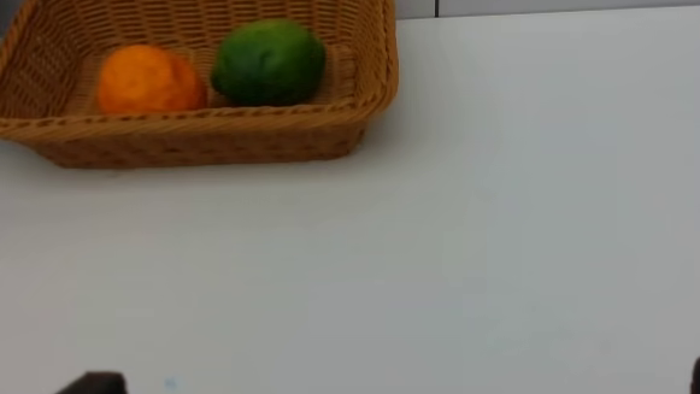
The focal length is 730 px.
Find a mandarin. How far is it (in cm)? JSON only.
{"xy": [148, 81], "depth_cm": 50.6}
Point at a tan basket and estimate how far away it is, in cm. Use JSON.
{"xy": [181, 143], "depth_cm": 52.0}
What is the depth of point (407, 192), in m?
0.530
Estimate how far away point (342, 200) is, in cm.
52.7
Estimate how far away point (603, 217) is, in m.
0.508
